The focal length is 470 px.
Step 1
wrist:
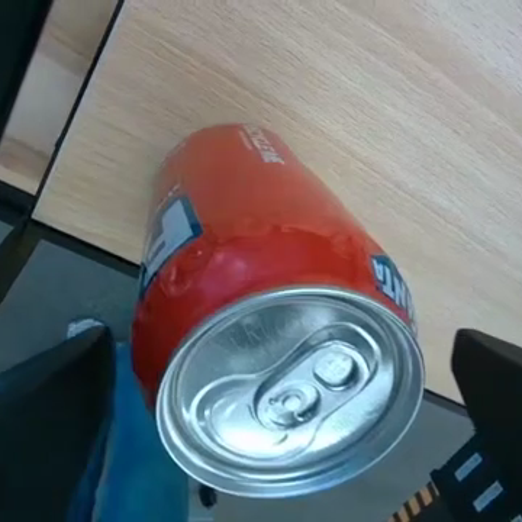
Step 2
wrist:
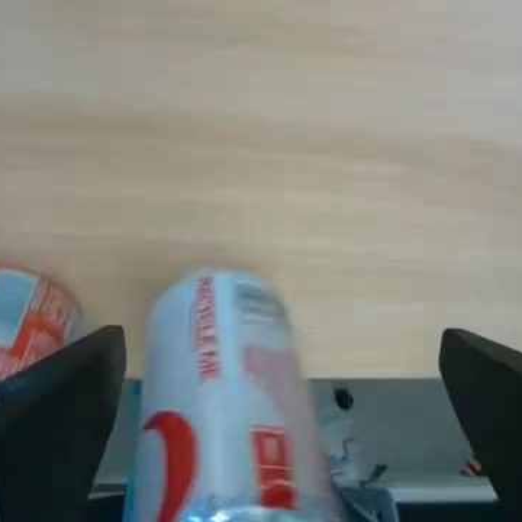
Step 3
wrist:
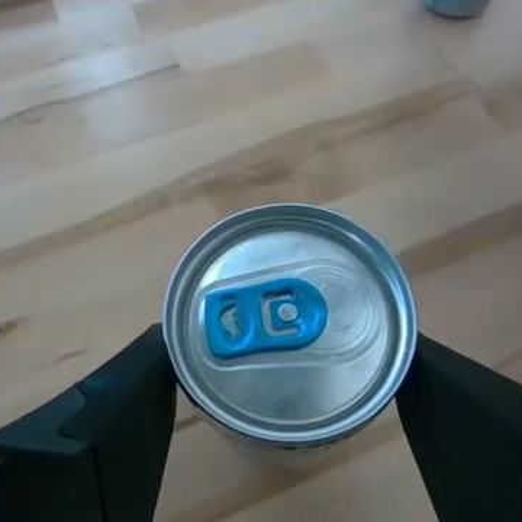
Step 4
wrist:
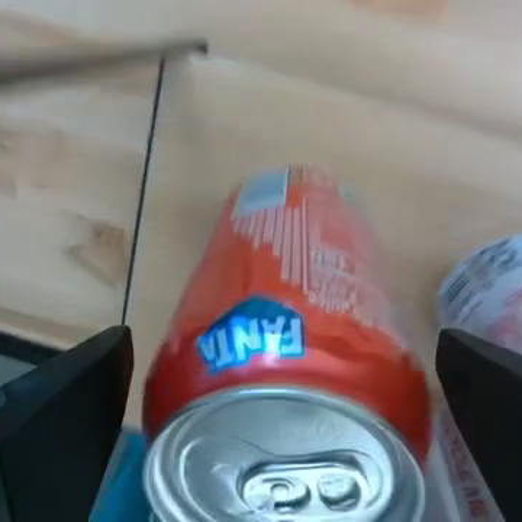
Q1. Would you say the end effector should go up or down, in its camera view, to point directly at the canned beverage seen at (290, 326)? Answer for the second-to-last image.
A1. up

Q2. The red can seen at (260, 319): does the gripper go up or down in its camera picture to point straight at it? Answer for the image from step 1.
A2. up

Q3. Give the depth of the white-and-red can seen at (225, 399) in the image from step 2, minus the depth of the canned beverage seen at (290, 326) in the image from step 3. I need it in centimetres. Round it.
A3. 5 cm

